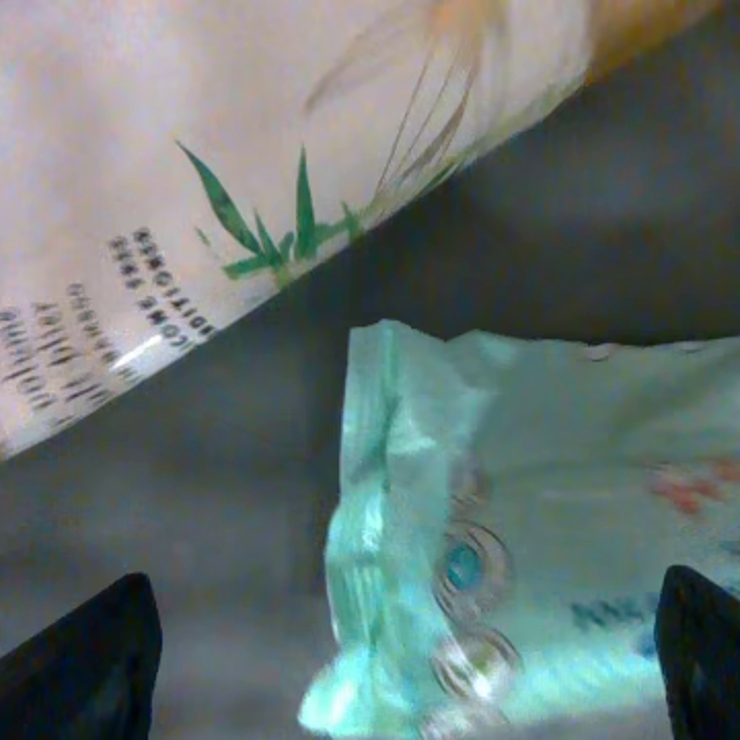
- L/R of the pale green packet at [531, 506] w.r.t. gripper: right
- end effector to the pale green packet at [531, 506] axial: 1.6 cm
